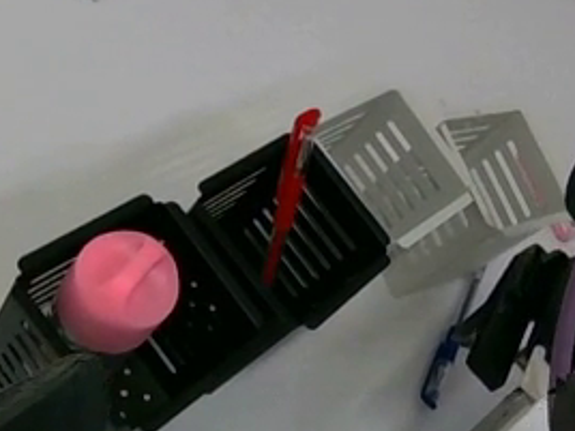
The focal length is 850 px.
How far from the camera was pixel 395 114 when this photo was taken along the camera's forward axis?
0.494 meters

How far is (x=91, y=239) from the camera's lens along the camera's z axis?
34.9 cm

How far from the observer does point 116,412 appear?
0.326 m

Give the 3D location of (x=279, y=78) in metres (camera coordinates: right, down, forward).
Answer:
(-0.004, -0.095, 0.603)

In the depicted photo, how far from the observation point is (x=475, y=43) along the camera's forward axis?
73.9 cm

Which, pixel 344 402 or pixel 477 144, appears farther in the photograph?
pixel 477 144

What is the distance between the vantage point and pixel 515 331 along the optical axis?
1.320 ft

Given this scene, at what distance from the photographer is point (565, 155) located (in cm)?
72.7

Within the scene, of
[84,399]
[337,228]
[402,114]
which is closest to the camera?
[84,399]

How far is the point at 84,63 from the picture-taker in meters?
0.528

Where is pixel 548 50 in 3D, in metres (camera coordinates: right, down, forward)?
(0.246, -0.155, 0.790)

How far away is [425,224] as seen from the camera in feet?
1.484

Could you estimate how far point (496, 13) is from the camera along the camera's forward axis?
775 millimetres

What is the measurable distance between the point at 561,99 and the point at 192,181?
1.309 ft

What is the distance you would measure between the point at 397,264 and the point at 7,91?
255 mm

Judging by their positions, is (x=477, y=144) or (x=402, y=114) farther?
(x=477, y=144)

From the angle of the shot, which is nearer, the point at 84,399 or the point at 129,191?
the point at 84,399

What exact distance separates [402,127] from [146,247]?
8.37 inches

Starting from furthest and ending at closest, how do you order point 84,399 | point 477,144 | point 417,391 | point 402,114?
point 477,144 > point 417,391 > point 402,114 > point 84,399

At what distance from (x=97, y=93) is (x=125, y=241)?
8.31 inches

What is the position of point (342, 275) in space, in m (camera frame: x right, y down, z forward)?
(0.029, 0.032, 0.443)

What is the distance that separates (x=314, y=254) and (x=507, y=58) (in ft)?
1.235

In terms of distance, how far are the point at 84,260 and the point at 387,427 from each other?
0.252 meters
